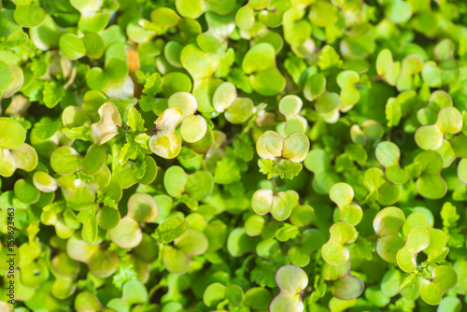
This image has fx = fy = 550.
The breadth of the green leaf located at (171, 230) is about 0.7 centimeters.
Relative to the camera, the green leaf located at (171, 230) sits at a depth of 19.7 centimeters.
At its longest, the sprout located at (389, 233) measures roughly 2.0 centimeters.
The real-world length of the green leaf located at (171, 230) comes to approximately 1.3 centimeters.
